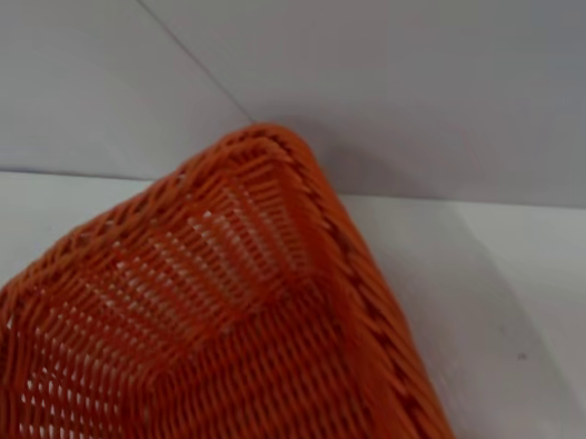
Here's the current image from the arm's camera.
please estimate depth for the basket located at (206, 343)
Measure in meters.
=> 0.412
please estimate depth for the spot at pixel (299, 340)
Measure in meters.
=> 0.374
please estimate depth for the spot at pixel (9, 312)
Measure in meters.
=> 0.366
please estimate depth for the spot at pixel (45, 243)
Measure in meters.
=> 0.536
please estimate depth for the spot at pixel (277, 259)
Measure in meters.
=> 0.389
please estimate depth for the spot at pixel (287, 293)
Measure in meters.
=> 0.397
